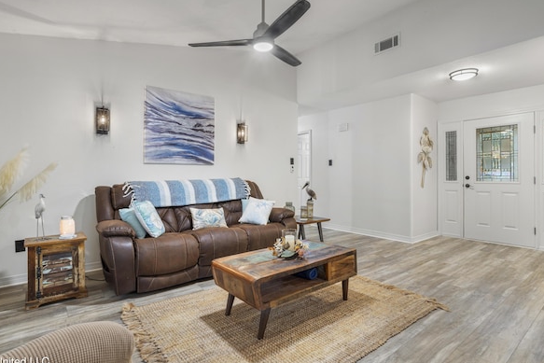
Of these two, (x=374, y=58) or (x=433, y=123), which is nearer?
(x=374, y=58)

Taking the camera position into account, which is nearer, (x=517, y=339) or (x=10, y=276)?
(x=517, y=339)

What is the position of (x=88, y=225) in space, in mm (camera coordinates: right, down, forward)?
(-2114, 503, 3357)

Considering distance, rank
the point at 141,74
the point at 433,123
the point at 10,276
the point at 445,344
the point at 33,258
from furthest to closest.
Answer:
the point at 433,123, the point at 141,74, the point at 10,276, the point at 33,258, the point at 445,344

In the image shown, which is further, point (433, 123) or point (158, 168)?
point (433, 123)

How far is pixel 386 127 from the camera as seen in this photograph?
5.05 meters

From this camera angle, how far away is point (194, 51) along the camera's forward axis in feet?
13.4

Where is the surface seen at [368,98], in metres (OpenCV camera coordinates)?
(1.63, -1.41, 5.05)

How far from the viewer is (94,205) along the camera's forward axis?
3.39 metres

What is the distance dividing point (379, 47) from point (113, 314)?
14.3 feet

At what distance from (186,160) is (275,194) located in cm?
168

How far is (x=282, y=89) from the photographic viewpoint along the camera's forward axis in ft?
16.8

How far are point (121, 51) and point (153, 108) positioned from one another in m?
0.74

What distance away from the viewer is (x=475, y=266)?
11.8 feet

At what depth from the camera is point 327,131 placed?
611 centimetres

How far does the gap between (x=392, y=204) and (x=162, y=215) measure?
3638 millimetres

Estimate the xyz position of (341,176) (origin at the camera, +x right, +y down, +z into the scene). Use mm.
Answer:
(1354, -94, 5842)

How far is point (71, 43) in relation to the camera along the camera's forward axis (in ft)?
10.5

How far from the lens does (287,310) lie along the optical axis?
2.40 metres

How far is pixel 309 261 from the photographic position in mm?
2241

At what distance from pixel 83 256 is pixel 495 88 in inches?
227

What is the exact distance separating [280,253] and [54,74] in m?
3.06

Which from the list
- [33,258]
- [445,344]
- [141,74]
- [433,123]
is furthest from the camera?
[433,123]
